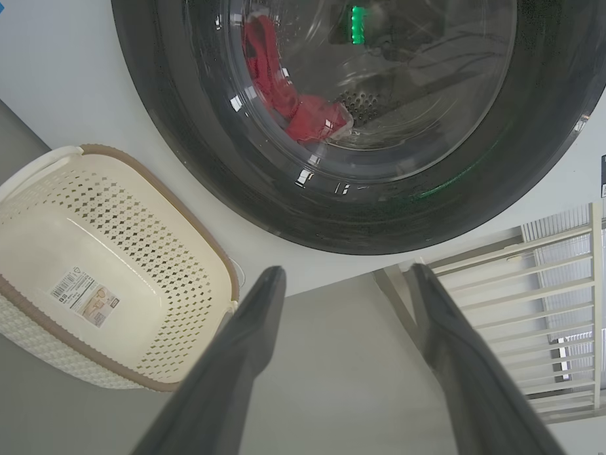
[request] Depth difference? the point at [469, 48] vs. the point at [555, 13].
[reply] roughly 7.8 centimeters
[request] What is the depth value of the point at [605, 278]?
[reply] roughly 131.0 centimeters
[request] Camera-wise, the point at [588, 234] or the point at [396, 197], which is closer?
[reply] the point at [396, 197]
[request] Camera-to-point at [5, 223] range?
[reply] roughly 39.6 centimeters
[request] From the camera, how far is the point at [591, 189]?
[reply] roughly 35.4 centimeters
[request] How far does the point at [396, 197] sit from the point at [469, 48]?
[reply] roughly 18.5 centimeters
